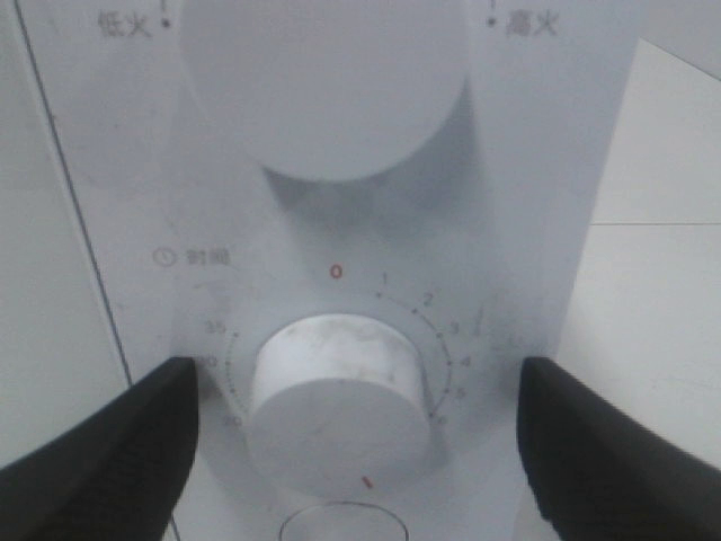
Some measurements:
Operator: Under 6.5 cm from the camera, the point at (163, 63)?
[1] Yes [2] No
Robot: [2] No
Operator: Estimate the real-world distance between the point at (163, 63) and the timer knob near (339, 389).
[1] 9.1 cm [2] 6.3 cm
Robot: [2] 6.3 cm
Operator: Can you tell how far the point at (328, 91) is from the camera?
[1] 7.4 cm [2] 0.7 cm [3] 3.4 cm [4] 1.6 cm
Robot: [1] 7.4 cm
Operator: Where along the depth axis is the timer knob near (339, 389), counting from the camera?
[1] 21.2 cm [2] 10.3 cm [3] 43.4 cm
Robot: [2] 10.3 cm
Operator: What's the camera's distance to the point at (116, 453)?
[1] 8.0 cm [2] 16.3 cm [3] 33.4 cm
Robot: [1] 8.0 cm
